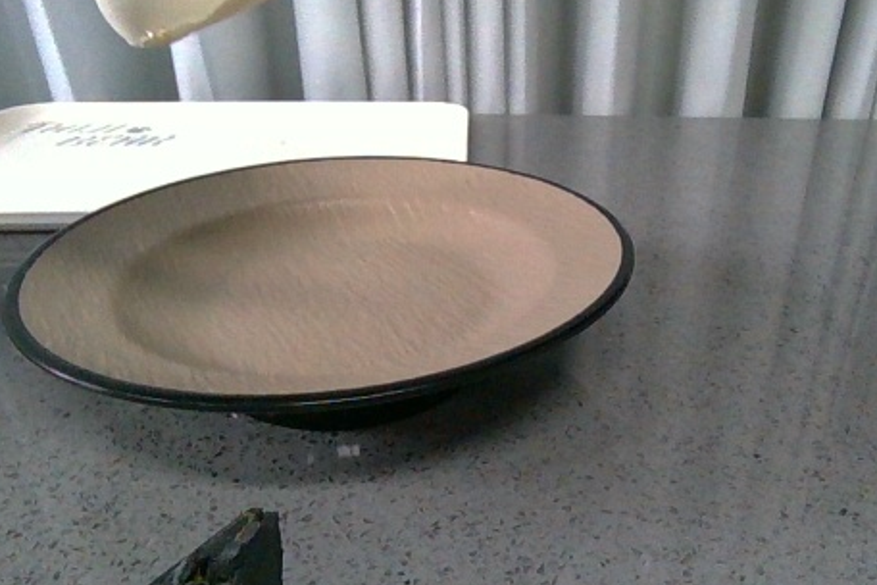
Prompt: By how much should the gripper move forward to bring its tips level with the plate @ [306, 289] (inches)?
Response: The remaining forward travel before the fingers are even with the plate @ [306, 289] is 8.5 inches.

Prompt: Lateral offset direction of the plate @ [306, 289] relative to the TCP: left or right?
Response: Relative to my fingers, the plate @ [306, 289] is on my left.

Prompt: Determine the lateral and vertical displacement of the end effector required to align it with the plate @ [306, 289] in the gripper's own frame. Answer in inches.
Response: The alignment correction needed for the plate @ [306, 289] in the gripper's frame is 3.8 inches left and 2.6 inches down.

